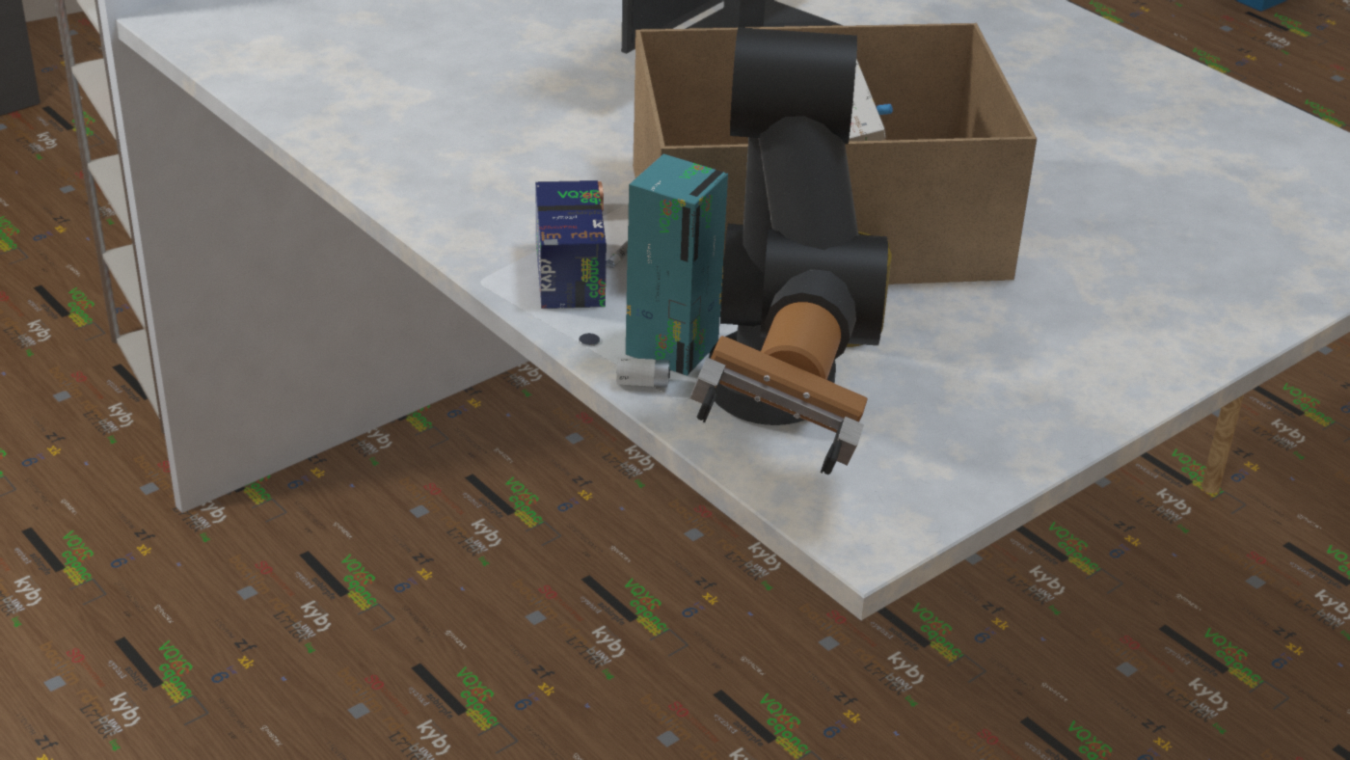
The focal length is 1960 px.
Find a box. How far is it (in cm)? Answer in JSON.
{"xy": [570, 244], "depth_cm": 195.4}
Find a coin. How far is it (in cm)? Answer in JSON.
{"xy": [589, 339], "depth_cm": 195.2}
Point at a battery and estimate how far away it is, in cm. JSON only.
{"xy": [617, 256], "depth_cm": 206.4}
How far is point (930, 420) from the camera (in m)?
1.868
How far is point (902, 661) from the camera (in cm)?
276.6
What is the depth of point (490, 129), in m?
2.292
